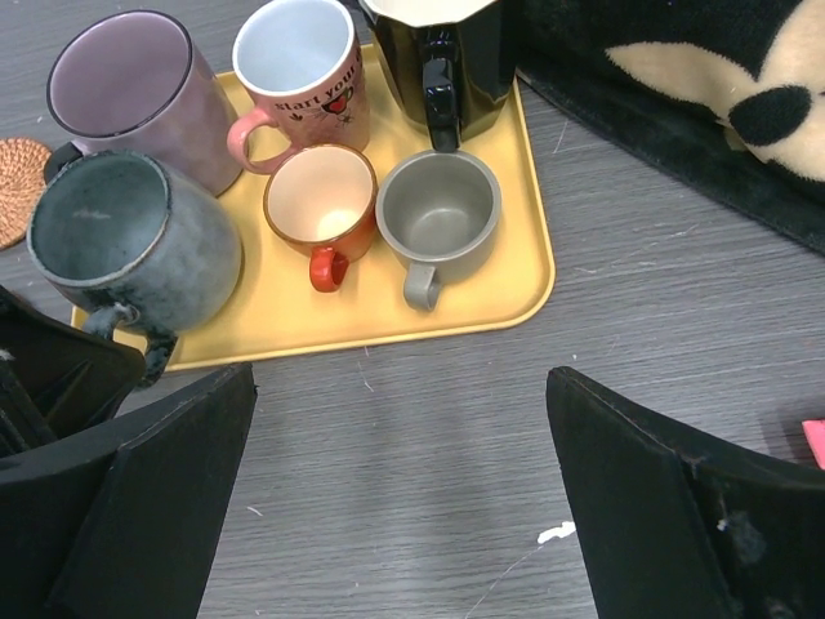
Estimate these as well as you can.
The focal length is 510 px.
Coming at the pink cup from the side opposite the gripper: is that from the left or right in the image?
left
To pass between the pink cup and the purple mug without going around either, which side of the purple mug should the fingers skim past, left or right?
right
